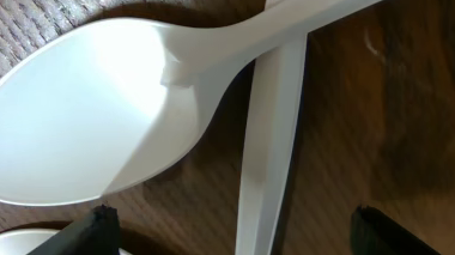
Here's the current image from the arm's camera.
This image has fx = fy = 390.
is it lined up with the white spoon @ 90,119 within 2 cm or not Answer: No
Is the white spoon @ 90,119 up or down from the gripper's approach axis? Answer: Up
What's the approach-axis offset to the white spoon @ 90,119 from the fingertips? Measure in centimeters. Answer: 0.5 cm
